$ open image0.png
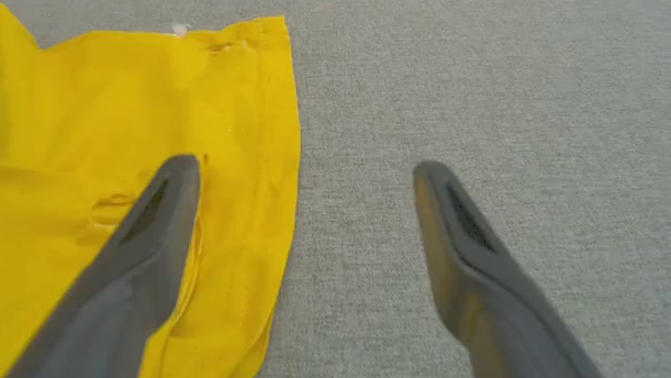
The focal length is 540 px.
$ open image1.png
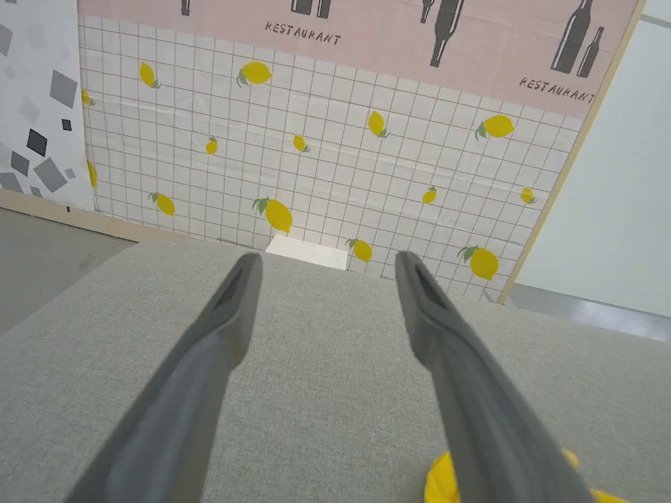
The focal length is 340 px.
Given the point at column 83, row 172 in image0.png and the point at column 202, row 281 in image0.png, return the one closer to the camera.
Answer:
The point at column 202, row 281 in image0.png
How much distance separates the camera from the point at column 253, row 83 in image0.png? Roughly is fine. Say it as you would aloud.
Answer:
Ten inches
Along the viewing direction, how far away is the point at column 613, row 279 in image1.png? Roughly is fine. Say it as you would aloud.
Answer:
Forty-four inches
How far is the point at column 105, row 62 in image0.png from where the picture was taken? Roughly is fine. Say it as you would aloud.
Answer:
Ten inches
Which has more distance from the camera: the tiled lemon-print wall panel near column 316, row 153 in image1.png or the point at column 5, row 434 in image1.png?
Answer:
The tiled lemon-print wall panel near column 316, row 153 in image1.png
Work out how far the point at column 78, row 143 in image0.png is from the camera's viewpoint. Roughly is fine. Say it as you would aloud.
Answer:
Eight inches
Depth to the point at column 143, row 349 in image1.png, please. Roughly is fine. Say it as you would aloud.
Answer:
Eleven inches
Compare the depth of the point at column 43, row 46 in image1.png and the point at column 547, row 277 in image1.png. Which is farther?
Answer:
The point at column 547, row 277 in image1.png
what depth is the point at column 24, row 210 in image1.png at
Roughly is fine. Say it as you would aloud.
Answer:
Forty-one inches
